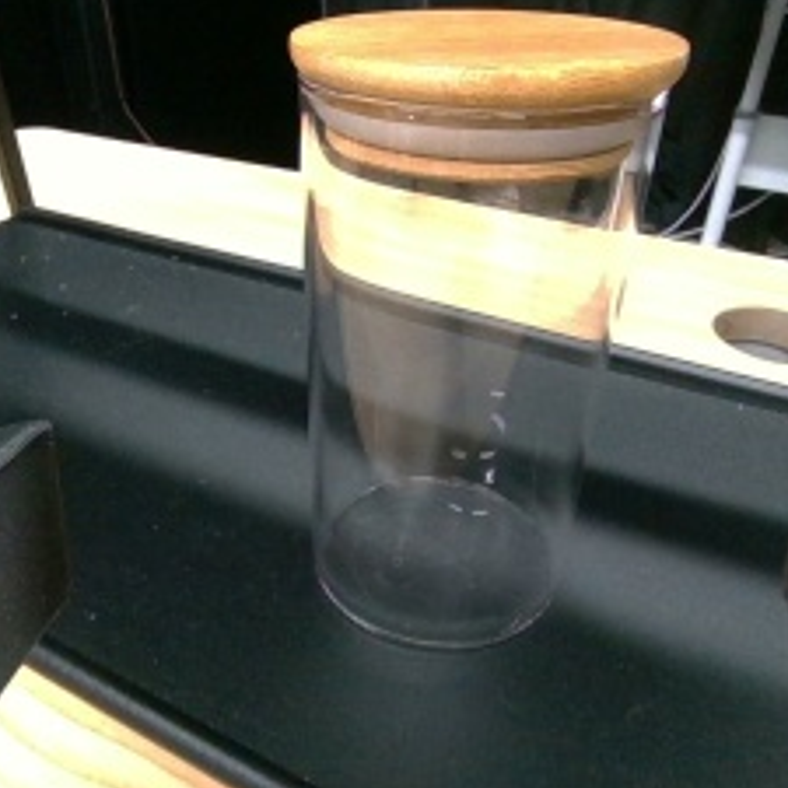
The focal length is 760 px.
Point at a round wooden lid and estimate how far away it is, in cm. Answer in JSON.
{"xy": [453, 57], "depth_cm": 11.4}
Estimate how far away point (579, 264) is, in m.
0.130
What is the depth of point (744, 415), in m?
0.254
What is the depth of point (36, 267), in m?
0.352
